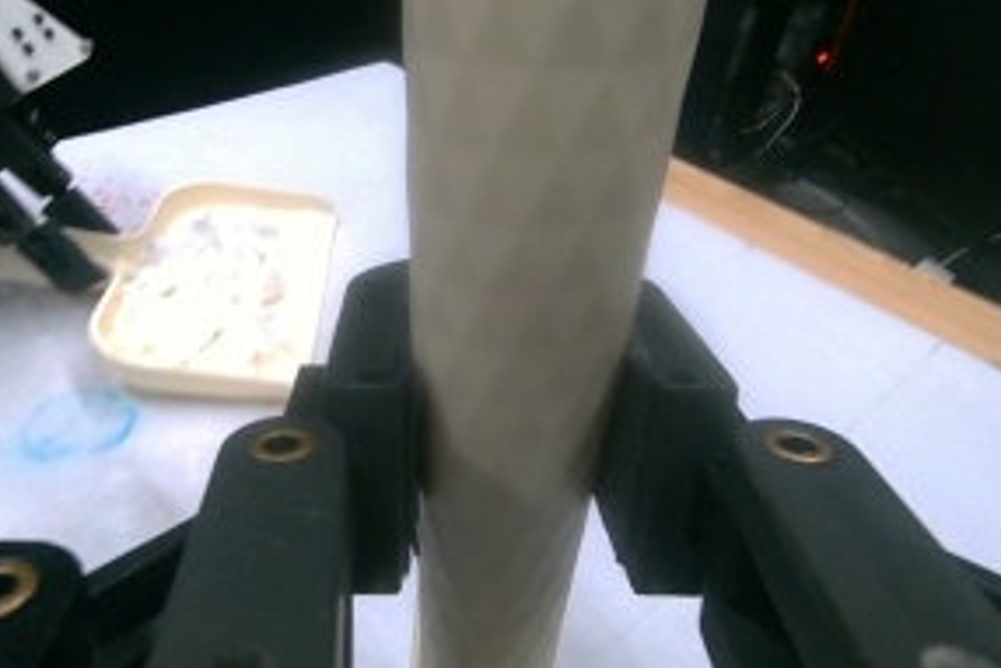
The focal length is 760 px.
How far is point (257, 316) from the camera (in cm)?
40.8
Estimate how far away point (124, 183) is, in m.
0.519
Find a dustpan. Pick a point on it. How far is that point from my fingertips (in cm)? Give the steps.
Where the fingertips would meet: pixel (496, 348), depth ~ 11.2 cm
Dustpan: pixel (208, 295), depth ~ 41.8 cm
Ahead = object depth - fingertip depth = 41.8 - 11.2 = 30.6 cm
Right of the fingertips ~ -13.4 cm
Down from the fingertips ~ -1.1 cm
Distance = sqrt(ahead**2 + right**2 + down**2) = sqrt(30.6**2 + (-13.4)**2 + (-1.1)**2) = 33.4 cm
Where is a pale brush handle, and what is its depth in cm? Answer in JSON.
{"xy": [537, 236], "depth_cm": 6.8}
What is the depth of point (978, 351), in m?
0.429
